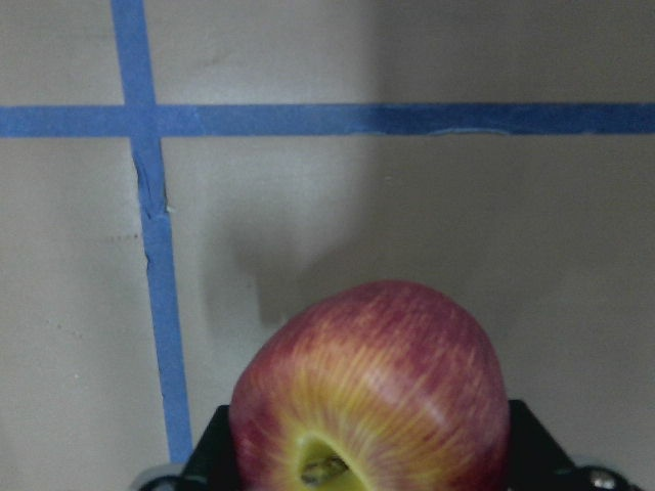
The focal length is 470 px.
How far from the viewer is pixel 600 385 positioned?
0.190 metres

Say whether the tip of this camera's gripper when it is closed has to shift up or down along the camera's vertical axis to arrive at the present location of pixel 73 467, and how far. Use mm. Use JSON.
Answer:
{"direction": "down", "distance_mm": 35}

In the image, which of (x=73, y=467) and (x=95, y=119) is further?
(x=73, y=467)

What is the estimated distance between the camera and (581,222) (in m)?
0.168

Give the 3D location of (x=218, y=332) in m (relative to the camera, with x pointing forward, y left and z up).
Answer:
(0.180, 0.042, -0.032)

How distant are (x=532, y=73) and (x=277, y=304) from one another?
11.7cm

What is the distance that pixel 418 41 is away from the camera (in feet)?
0.487

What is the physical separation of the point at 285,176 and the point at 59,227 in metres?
0.081

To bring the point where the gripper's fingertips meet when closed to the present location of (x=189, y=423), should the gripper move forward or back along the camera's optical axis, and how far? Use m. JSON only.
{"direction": "forward", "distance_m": 0.033}

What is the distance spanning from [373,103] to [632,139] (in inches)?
3.49

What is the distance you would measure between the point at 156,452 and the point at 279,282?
9.3 centimetres

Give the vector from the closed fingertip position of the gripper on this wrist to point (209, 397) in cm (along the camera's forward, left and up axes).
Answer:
(2.9, 6.1, -0.2)

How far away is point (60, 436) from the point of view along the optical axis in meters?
0.194

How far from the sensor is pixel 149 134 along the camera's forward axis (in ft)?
0.514

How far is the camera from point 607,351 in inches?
7.30

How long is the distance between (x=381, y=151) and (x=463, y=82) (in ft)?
0.111

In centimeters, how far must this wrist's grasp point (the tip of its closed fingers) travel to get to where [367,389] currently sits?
5.2

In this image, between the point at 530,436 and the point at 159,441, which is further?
the point at 159,441

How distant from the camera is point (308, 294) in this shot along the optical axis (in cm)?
17.6

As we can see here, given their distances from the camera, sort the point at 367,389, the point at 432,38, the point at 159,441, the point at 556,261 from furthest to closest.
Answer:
the point at 159,441
the point at 556,261
the point at 432,38
the point at 367,389

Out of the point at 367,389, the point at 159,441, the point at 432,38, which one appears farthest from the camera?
the point at 159,441

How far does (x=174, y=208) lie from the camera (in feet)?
0.540

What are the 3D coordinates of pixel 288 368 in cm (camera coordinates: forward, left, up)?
(12.2, 1.1, -3.1)

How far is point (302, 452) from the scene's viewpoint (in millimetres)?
124

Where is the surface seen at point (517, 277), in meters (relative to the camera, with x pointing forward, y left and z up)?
(0.175, -0.069, -0.011)

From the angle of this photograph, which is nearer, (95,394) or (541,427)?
(541,427)

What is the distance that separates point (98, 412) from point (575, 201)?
0.199m
